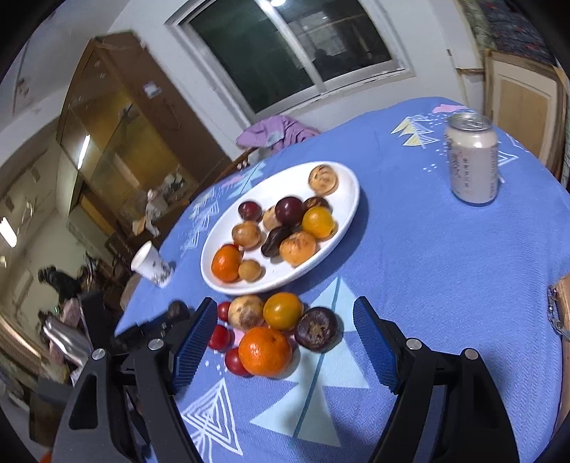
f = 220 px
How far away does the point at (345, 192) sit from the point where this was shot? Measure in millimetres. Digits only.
289

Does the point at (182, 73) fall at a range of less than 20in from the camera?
no

